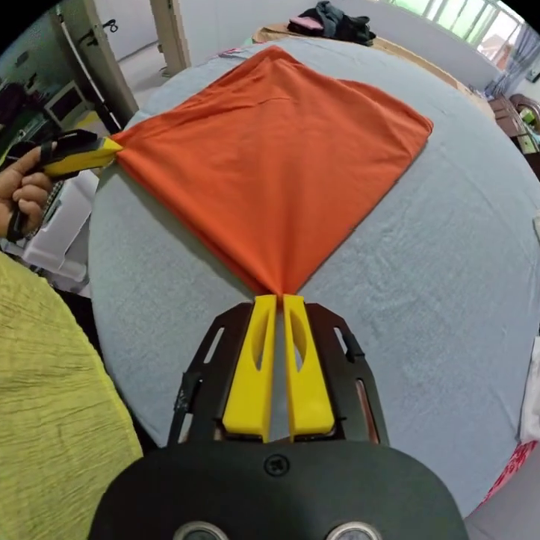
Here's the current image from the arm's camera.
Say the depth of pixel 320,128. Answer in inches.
14.2 inches
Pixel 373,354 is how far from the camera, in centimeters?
25.9 centimeters
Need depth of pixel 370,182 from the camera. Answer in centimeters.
32.9 centimeters
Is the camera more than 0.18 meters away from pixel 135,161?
yes
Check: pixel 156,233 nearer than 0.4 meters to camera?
yes
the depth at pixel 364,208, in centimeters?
31.4 centimeters
